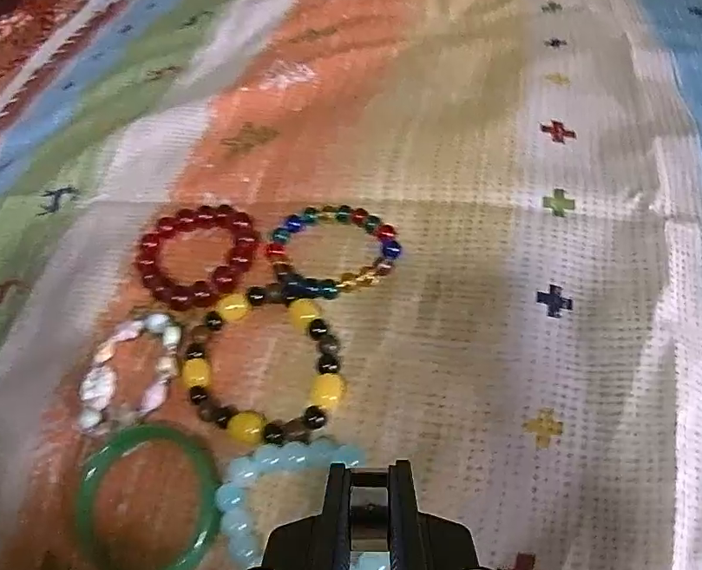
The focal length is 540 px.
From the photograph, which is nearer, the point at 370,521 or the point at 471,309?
the point at 370,521

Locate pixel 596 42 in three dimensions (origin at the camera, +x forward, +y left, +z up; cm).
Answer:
(32.7, -17.1, 18.0)

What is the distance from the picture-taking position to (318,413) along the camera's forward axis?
0.672ft

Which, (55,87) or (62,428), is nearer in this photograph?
(62,428)

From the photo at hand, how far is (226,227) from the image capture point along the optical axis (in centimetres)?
28.6

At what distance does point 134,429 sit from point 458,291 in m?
0.158

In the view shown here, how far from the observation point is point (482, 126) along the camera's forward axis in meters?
0.289

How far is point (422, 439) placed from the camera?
19.4 centimetres

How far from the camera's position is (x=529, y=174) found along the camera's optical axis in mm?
259

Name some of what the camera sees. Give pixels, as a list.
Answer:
- small silvery metal ring [368, 516]

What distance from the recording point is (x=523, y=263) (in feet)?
0.751

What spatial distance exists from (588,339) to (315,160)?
18.1cm

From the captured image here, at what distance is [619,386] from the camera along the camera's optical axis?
187 millimetres

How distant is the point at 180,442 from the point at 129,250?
13.4cm

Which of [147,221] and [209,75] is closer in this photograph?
[147,221]

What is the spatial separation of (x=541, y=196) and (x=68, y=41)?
639 mm

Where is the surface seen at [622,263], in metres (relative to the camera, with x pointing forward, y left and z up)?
(0.218, -0.121, 0.013)

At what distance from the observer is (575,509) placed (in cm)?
16.5
